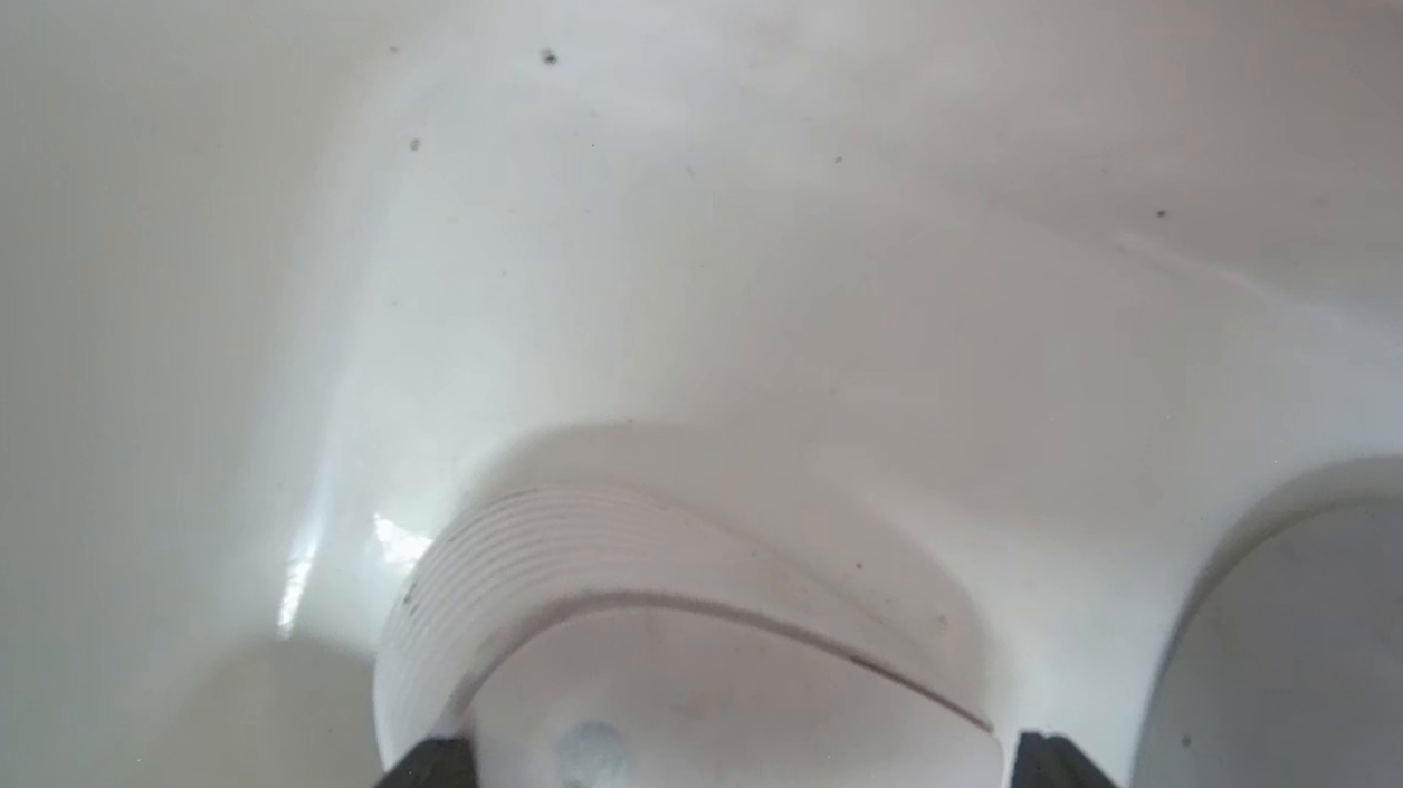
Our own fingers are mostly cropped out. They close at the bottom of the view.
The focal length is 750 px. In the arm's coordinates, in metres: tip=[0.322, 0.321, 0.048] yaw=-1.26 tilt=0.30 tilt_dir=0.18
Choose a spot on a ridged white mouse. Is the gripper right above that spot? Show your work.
Ridged white mouse: pixel (709, 649)
Where the gripper would land: (753, 753)
Error right in the image ≈ -0.006 m
Error up in the image ≈ 0.011 m
Image right, in the arm's axes = (cos(yaw), sin(yaw)) = (cos(-1.26), sin(-1.26)) = (0.306, -0.952)
Image up, in the arm's axes = (-sin(yaw), cos(yaw)) = (0.952, 0.306)
Move = error right × image right + error up × image up = -0.006 × (0.306, -0.952) + 0.011 × (0.952, 0.306) = (0.009, 0.009) m
Target = tip + move = (0.322, 0.321) + (0.009, 0.009) = (0.331, 0.330) m
Distance to move = √(0.009² + 0.009²) = 0.013 m
Lined up (within 0.02 m)? 0.013 < 0.02, so yes
